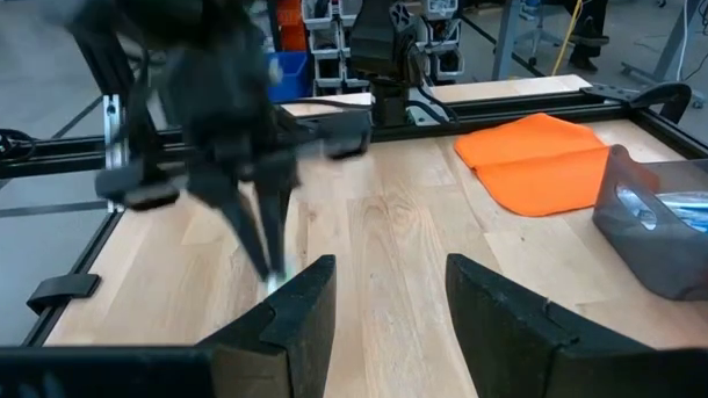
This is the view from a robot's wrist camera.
Prompt: Give me the depth of the point at <573, 79>.
Response: around 68.3 centimeters

Prompt: Give me the depth of the point at <237, 41>.
Response: around 24.5 centimeters

Prompt: Give me the depth of the point at <306, 67>.
Response: around 216.7 centimeters

Prompt: Give me the depth of the point at <179, 288>.
Response: around 36.8 centimeters

Prompt: Give me the depth of the point at <240, 128>.
Response: around 24.2 centimeters

Prompt: Give me the depth of the point at <5, 239>.
Response: around 172.3 centimeters

